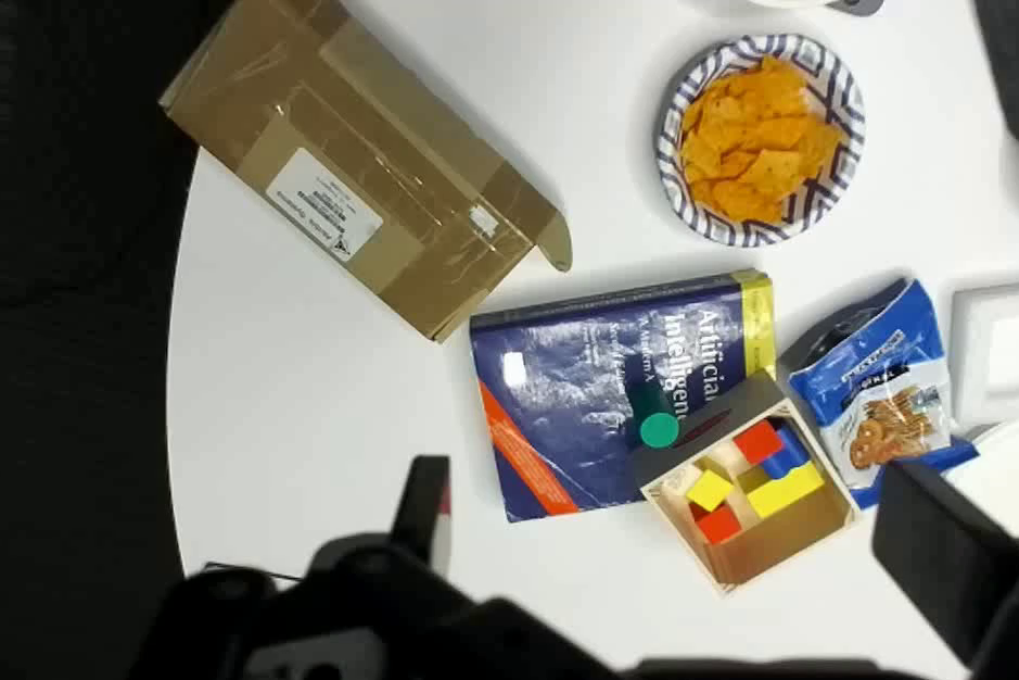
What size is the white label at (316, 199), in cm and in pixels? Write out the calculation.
True span ≈ 7.7 cm
Edge pixels: (282, 169), (365, 243)
Span in the image = sqrt((365 - 282)^2 + (243 - 169)^2) = 111 px
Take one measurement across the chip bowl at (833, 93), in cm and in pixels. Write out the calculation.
True span ≈ 15.4 cm
Edge pixels: (655, 147), (864, 134)
Span in the image = sqrt((864 - 655)^2 + (147 - 134)^2) = 209 px
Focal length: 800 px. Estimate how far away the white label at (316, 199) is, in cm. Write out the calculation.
Distance from the camera = focal length * true span / span in the image = 800 * 7.7 / 111 = 55.5 cm
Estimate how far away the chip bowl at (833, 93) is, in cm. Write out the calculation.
Distance from the camera = focal length * true span / span in the image = 800 * 15.4 / 209 = 58.9 cm
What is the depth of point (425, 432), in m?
0.725
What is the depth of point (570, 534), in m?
0.772
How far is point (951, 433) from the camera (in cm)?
69.6
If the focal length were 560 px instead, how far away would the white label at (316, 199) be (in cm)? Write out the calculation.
Distance from the camera = focal length * true span / span in the image = 560 * 7.7 / 111 = 38.8 cm
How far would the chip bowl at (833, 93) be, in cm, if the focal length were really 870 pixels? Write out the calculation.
Distance from the camera = focal length * true span / span in the image = 870 * 15.4 / 209 = 64.1 cm
